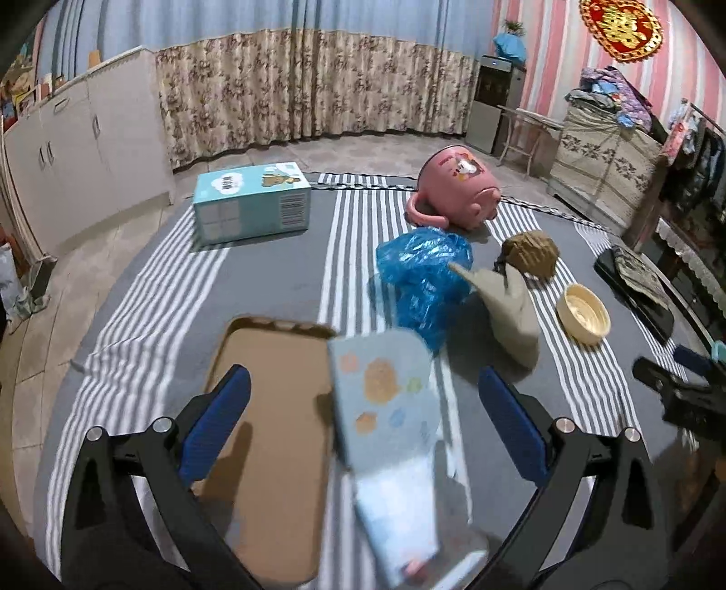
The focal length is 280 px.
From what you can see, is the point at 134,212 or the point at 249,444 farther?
the point at 134,212

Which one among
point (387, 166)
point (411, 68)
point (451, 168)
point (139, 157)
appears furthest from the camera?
point (411, 68)

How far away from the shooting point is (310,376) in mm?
149

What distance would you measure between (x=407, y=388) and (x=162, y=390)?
0.462 ft

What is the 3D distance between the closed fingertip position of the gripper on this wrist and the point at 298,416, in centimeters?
4.5

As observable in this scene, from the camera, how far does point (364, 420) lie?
0.392ft

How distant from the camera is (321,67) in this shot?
1.590 m

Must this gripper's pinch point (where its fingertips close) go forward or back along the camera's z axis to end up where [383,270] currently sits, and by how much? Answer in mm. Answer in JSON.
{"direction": "forward", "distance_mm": 55}

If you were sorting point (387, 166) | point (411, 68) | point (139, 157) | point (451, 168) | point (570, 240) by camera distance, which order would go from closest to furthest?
point (451, 168) → point (570, 240) → point (139, 157) → point (387, 166) → point (411, 68)

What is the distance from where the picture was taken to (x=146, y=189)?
1.104 meters

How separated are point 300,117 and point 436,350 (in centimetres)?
219.7

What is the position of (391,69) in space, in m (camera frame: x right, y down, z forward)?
(0.249, -1.861, 1.828)

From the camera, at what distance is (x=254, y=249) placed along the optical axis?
9.16 inches

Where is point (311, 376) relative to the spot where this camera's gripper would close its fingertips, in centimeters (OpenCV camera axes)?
(-2.8, 1.4, 1.8)

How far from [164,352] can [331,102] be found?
2.293 meters

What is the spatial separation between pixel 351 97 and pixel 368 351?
2.385 m

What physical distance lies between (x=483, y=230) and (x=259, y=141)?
81.05 inches

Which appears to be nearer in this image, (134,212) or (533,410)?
(533,410)

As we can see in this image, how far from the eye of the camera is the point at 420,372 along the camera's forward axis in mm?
132

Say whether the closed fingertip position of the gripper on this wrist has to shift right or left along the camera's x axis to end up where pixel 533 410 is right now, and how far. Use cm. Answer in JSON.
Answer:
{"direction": "right", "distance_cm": 5.5}

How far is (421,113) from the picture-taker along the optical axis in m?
2.241

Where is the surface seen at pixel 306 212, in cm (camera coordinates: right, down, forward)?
(-5.1, -7.1, 24.9)

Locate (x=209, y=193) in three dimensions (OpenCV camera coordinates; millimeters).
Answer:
(-133, -84, 209)

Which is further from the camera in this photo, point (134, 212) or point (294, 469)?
point (134, 212)

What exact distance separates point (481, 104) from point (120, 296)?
9.726 ft

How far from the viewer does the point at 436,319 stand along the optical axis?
0.167 m

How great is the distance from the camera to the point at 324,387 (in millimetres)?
144
